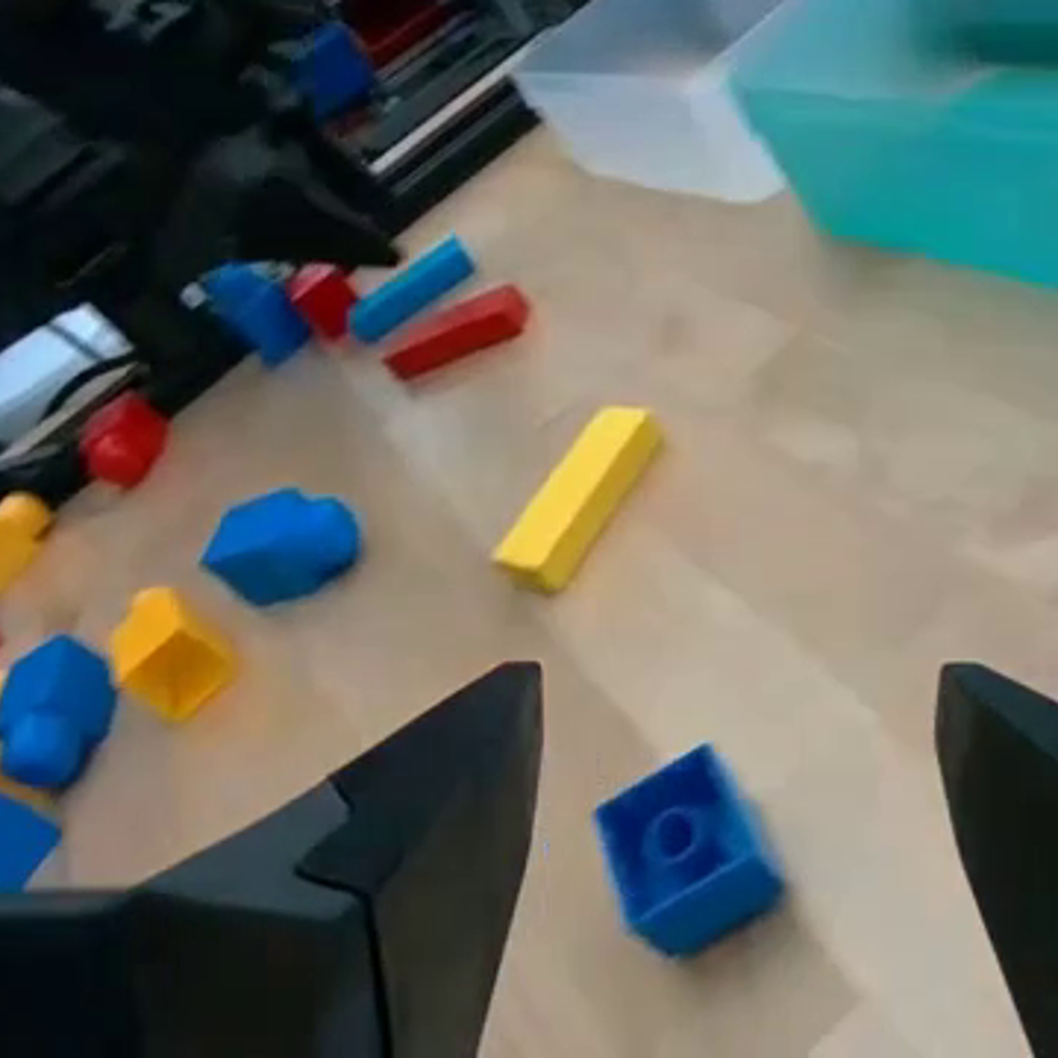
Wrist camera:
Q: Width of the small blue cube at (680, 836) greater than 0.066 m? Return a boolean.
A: false
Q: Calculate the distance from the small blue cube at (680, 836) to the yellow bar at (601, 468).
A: 0.14 m or so.
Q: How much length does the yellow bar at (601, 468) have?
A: I make the yellow bar at (601, 468) about 0.07 m.
